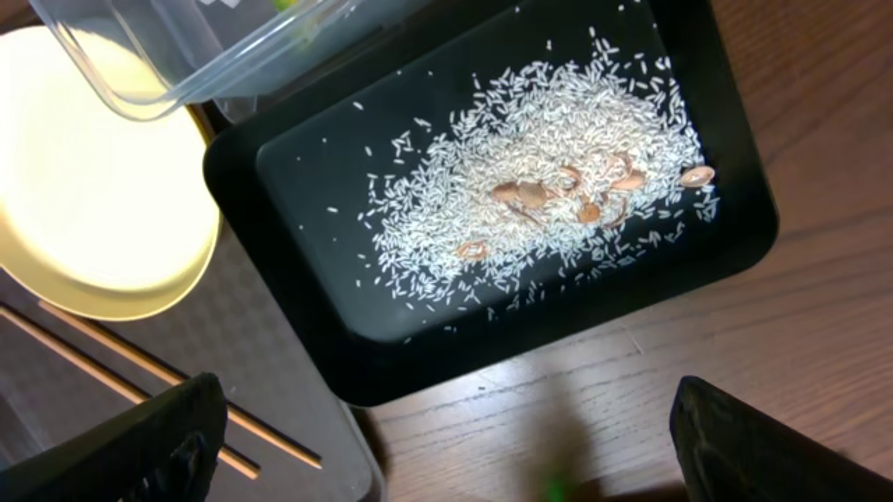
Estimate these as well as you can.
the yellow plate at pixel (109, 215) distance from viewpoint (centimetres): 31
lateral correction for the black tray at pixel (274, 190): left
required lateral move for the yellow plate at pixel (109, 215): left
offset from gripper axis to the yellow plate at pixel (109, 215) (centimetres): left: 23; down: 4
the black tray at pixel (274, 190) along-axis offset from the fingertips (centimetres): 21
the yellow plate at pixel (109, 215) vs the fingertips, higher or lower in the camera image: higher
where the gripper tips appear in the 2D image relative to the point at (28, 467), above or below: above
